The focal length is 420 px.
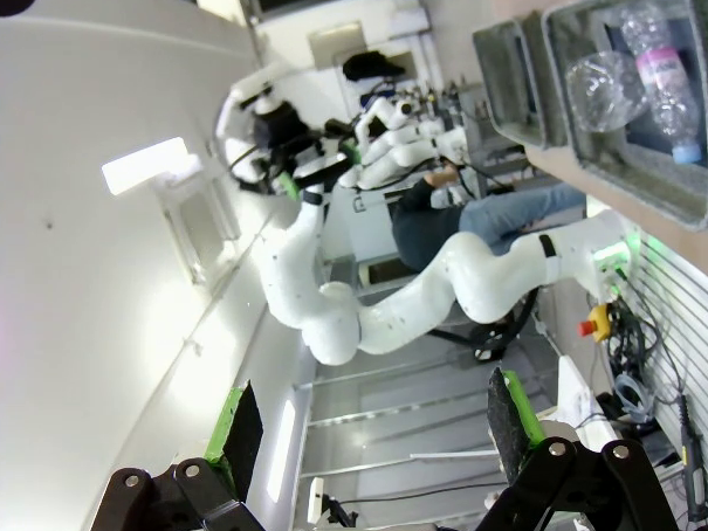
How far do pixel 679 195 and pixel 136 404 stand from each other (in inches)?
88.36

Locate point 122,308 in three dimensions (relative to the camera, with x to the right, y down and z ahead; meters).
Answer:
(-1.208, 0.217, 1.996)

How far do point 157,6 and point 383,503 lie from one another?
4.62 metres

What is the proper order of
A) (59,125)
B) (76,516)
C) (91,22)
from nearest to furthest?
(76,516) → (59,125) → (91,22)

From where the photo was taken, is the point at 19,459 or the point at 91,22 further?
the point at 91,22

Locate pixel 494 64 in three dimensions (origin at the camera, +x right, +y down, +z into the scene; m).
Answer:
(0.292, -0.422, 0.794)

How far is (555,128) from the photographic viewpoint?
0.58 meters

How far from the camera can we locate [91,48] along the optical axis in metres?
2.05

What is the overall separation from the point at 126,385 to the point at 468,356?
3.26 m

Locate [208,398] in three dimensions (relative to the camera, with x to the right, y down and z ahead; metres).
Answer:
(-0.918, 0.834, 2.506)

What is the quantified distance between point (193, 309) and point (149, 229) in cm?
60.2

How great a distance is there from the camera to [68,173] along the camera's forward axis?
1783 millimetres

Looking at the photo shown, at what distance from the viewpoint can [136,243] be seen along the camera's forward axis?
224.2 centimetres

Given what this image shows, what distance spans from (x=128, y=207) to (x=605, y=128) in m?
2.42

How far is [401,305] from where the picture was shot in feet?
2.90

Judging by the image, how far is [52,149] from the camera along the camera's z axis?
66.23 inches

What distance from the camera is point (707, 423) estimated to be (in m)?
0.54

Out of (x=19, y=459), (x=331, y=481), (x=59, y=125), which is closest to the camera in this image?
(x=19, y=459)

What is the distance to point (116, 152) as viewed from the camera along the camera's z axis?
221.0 cm

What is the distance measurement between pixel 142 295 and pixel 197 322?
52.3cm

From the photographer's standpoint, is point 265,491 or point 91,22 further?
point 265,491

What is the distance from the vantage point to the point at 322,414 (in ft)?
13.13
